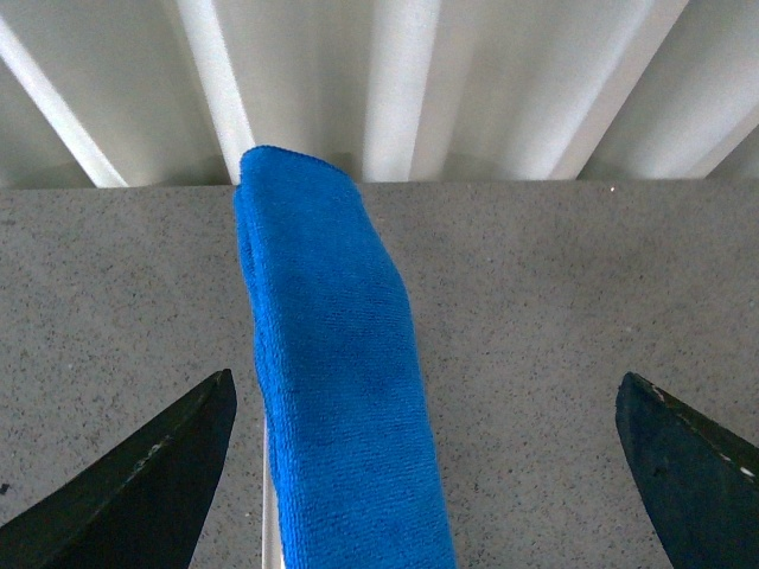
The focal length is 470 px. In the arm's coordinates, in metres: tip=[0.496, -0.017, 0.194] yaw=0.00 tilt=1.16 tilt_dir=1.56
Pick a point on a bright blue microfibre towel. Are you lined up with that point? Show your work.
Bright blue microfibre towel: pixel (351, 455)
Spot straight below the gripper: (385, 523)
Error right in the picture ≈ -0.017 m
Error up in the picture ≈ 0.027 m
Picture right, in the arm's axes = (cos(yaw), sin(yaw)) = (cos(0.00), sin(0.00)) = (1.000, 0.000)
Picture up, in the arm's axes = (-sin(yaw), cos(yaw)) = (0.000, 1.000)
Move = error right × picture right + error up × picture up = -0.017 × (1.000, 0.000) + 0.027 × (0.000, 1.000) = (-0.017, 0.027) m
New position = tip + move = (0.496, -0.017) + (-0.017, 0.027) = (0.479, 0.010) m
Length of the move = √((-0.017)² + 0.027²) = 0.032 m
Lined up (within 0.02 m)? 0.032 ≥ 0.02, so no
